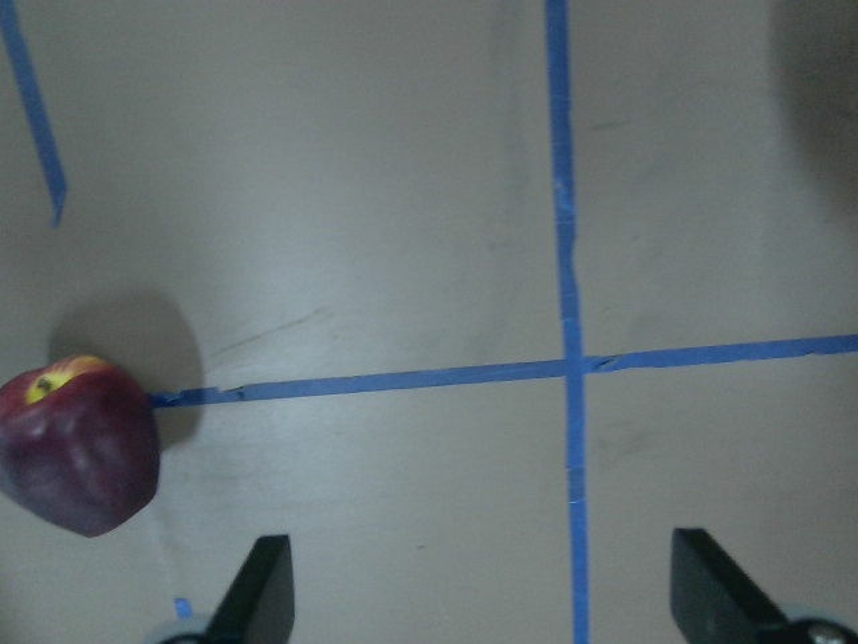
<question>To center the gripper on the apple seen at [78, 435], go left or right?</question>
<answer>left</answer>
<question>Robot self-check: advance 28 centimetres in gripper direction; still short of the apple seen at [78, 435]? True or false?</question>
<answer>false</answer>
